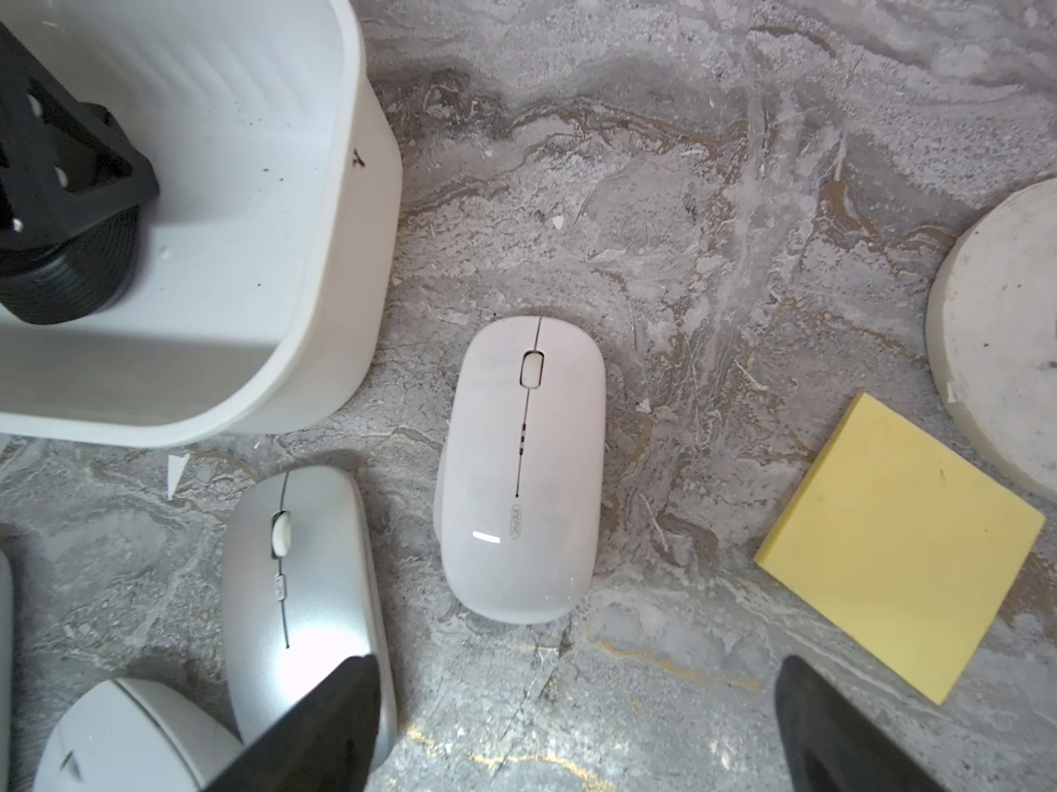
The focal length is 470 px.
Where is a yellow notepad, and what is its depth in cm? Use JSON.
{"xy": [900, 543], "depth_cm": 17.4}
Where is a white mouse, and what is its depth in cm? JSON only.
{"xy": [522, 455], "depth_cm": 16.7}
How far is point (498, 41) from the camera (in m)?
0.23
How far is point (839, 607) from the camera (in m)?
0.17
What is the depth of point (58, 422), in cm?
13.8
